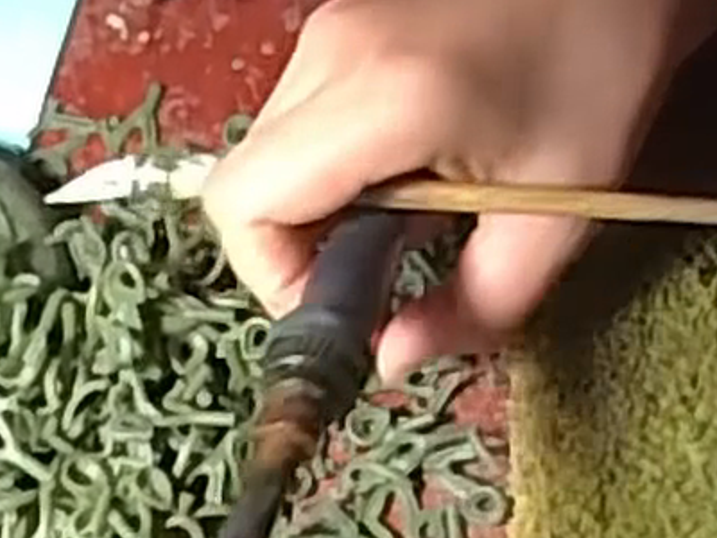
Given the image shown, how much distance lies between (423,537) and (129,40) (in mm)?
196

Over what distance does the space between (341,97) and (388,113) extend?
0.011m

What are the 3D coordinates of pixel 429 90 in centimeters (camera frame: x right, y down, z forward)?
(1.5, -3.7, 28.1)

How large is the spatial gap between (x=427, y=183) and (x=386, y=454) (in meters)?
0.105

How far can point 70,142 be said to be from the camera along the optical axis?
436mm

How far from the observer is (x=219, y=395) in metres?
0.378

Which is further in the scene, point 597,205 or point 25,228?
point 25,228

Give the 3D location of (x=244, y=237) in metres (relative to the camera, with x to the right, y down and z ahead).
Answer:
(-0.025, -0.007, 0.292)

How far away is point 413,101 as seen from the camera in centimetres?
28.1

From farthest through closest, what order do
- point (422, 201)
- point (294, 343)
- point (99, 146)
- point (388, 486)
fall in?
point (99, 146) > point (388, 486) > point (422, 201) > point (294, 343)

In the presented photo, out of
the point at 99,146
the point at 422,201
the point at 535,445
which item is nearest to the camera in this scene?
the point at 422,201

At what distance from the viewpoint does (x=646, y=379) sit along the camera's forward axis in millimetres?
344

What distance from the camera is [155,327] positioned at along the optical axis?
0.371 metres

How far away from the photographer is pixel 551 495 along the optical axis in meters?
0.337

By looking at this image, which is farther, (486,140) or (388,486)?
(388,486)

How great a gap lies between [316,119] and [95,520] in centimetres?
12.5

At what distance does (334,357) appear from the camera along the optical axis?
10.67 inches

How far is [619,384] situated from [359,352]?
0.096 meters

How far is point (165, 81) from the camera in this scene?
17.54 inches

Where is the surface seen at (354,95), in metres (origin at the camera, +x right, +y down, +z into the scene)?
(-0.001, -0.036, 0.283)

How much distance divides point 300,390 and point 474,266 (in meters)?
0.071

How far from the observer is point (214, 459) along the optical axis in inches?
14.48

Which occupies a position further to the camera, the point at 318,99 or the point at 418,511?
the point at 418,511
